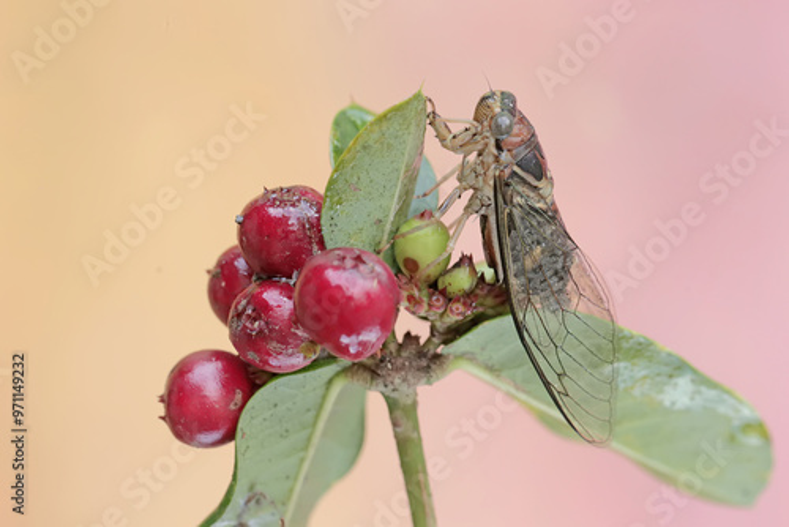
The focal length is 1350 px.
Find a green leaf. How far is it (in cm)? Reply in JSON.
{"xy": [646, 411], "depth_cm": 14.5}
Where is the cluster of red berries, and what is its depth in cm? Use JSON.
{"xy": [278, 313], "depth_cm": 12.3}
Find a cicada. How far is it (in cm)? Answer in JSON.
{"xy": [535, 261], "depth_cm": 15.0}
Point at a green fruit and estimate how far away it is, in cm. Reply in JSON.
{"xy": [422, 248], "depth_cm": 13.2}
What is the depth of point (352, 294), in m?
0.119
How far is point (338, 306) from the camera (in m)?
0.118
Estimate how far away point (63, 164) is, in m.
0.220
